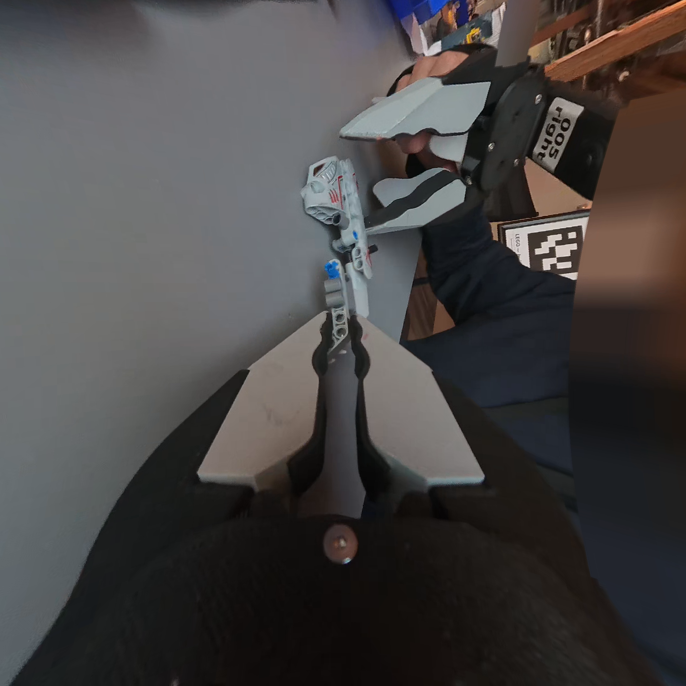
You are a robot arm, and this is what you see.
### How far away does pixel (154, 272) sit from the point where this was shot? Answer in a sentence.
Its depth is about 9.1 centimeters.

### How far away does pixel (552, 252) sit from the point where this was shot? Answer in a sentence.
Its depth is about 94.1 centimeters.

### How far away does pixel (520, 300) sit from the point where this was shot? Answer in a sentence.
Its depth is about 38.2 centimeters.

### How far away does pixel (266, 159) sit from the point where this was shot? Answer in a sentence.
Its depth is about 14.4 centimeters.

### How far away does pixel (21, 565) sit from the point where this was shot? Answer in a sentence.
Its depth is about 6.1 centimeters.

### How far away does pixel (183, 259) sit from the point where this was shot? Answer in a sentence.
Its depth is about 10.1 centimeters.

